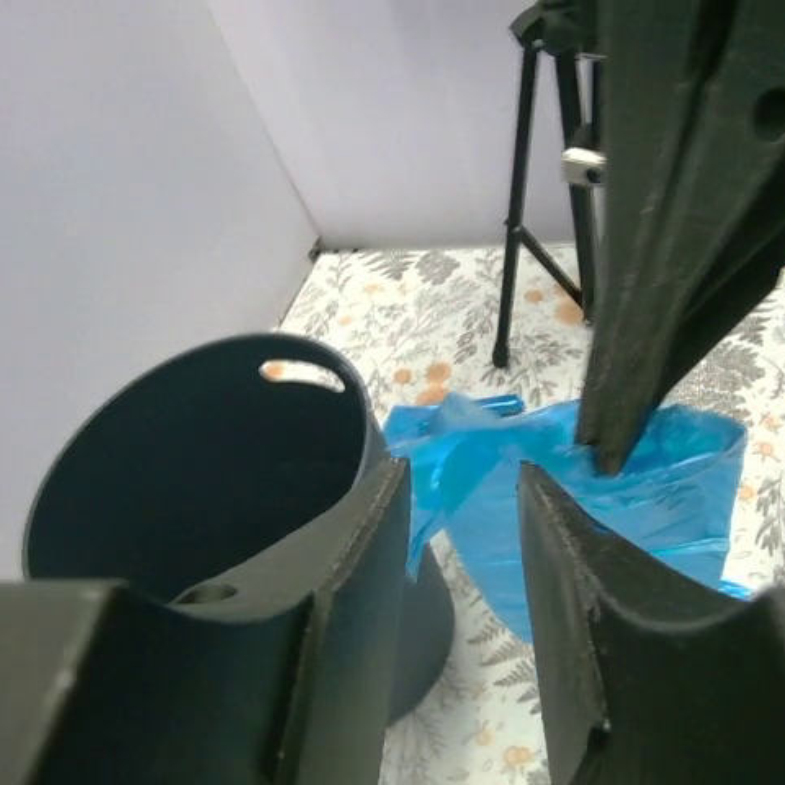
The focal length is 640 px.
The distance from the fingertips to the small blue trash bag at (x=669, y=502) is 0.063 meters.
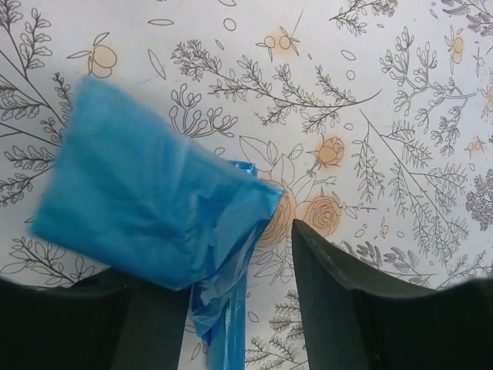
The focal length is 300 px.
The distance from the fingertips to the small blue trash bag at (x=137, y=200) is 0.068 meters.
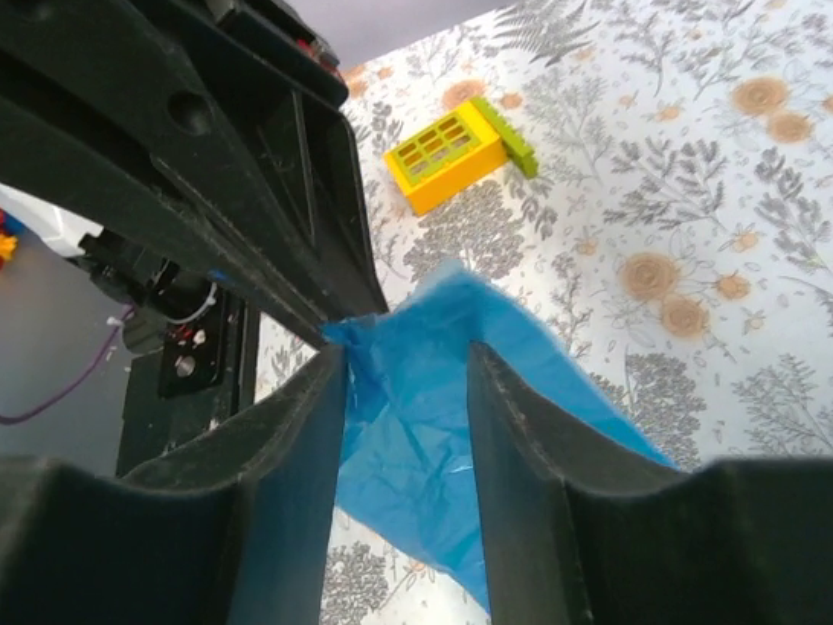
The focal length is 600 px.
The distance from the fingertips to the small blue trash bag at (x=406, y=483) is 0.057 meters.
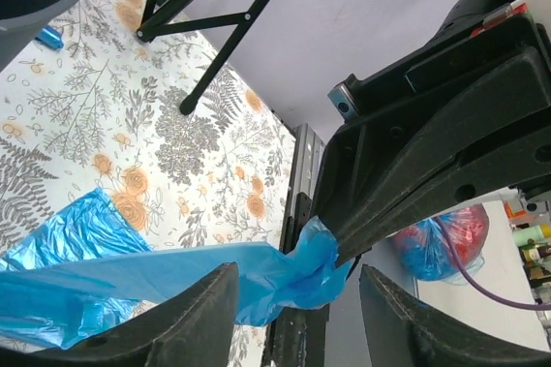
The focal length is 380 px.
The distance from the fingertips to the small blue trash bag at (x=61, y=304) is 0.268 meters.
